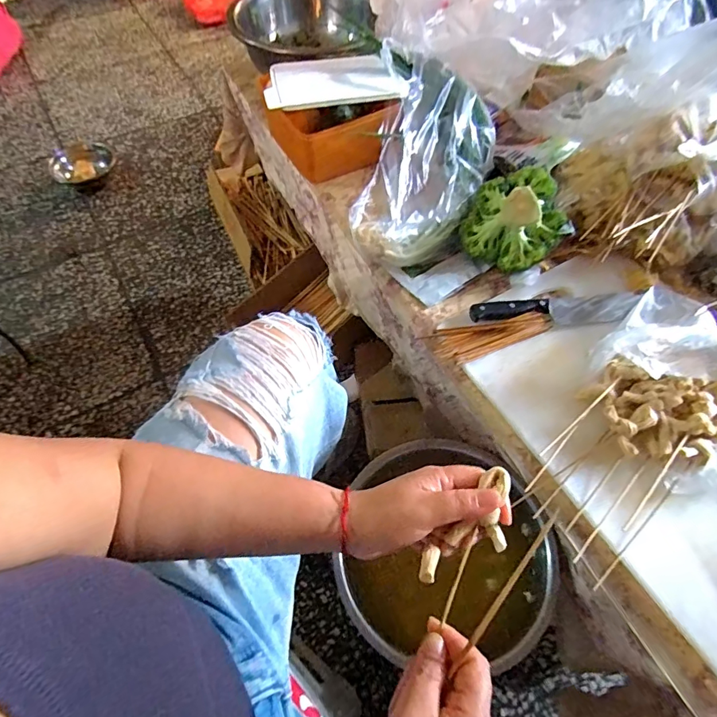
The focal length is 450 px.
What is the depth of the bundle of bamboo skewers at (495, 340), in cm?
57.0
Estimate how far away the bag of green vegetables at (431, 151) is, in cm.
65.4
